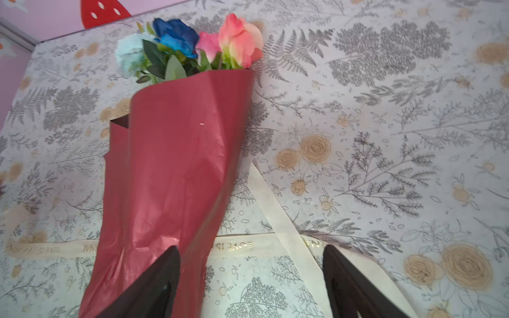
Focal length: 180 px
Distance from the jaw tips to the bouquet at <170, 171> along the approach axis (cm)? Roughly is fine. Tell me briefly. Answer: 10 cm more.
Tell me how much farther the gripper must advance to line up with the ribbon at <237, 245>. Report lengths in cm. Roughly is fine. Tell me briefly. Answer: I'd say 10 cm.
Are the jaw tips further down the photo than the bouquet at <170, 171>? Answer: Yes.
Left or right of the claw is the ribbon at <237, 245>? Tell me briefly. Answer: For the ribbon at <237, 245>, it's left.
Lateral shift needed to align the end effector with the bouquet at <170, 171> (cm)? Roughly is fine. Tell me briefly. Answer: Around 8 cm to the left.
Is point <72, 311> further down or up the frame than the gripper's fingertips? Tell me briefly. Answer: Point <72, 311> is further down in the frame.
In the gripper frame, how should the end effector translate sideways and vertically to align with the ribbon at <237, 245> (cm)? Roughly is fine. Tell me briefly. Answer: You'd move 2 cm to the left and 12 cm down.
